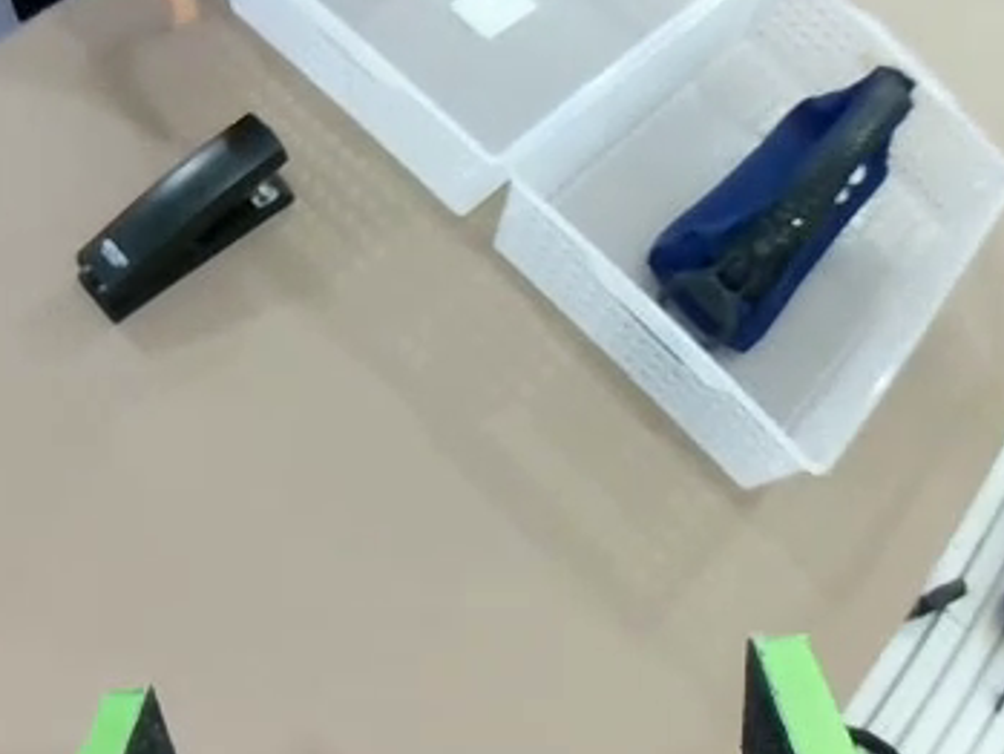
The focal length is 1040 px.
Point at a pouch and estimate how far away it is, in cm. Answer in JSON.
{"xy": [783, 205], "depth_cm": 49.3}
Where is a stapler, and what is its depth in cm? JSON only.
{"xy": [188, 217], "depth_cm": 48.6}
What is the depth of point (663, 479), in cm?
53.3
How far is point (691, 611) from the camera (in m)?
0.511
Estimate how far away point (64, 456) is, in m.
0.483
